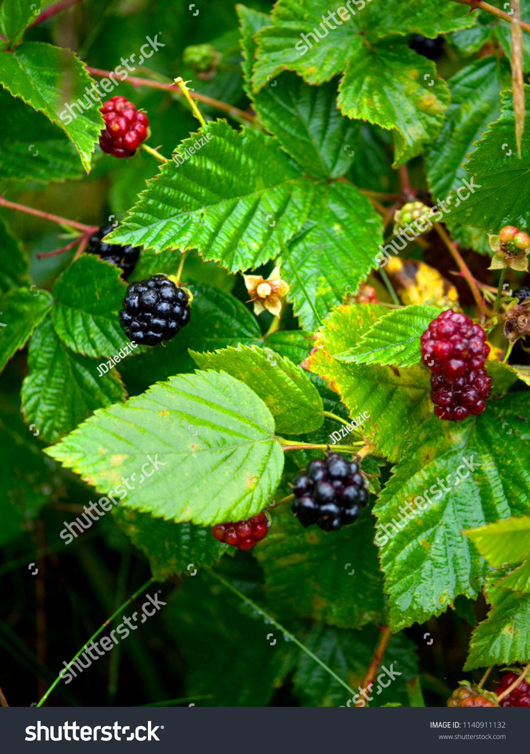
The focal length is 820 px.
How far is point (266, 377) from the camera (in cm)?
25.0
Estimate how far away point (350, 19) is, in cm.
29.3
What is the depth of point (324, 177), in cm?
30.3
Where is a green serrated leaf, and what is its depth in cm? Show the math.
Pixel: (188, 448)
Opposite edges: (48, 448), (281, 453)
Apparent size = sqrt((281 - 48)^2 + (453 - 448)^2) = 233 px
Actual size ≈ 6.5 cm
Depth = focal length * actual size / apparent size = 820 * 6.5 / 233 = 22.9 cm
